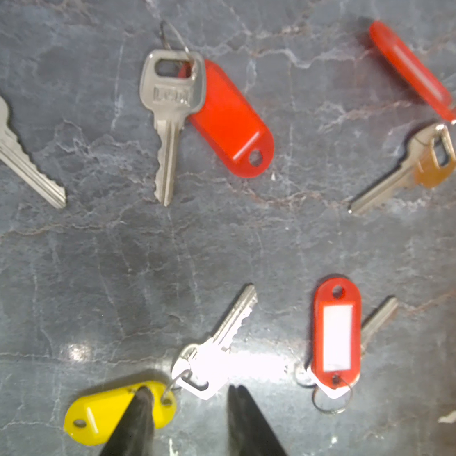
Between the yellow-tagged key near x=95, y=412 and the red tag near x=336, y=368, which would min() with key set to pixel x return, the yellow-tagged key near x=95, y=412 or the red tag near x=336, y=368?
the yellow-tagged key

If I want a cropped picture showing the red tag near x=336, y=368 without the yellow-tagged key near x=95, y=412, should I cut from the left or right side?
left

